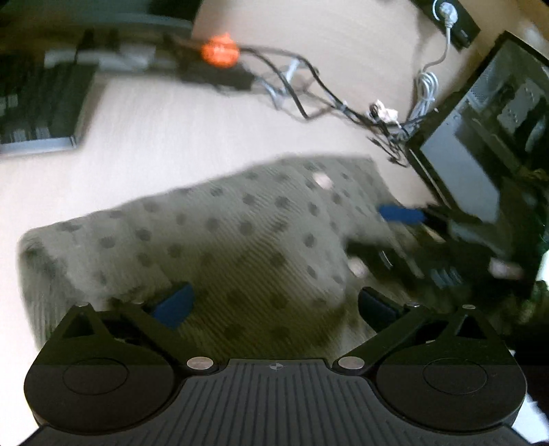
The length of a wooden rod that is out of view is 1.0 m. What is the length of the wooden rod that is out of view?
1.0 m
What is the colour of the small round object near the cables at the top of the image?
Orange
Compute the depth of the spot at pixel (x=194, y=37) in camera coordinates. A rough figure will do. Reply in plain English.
Looks like 30 centimetres.
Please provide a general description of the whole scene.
A crumpled grey-green cloth with darker spots lies on a pale surface, with black mechanical parts in the foreground and at the right. Cables, dark equipment and a small orange object are visible towards the back.
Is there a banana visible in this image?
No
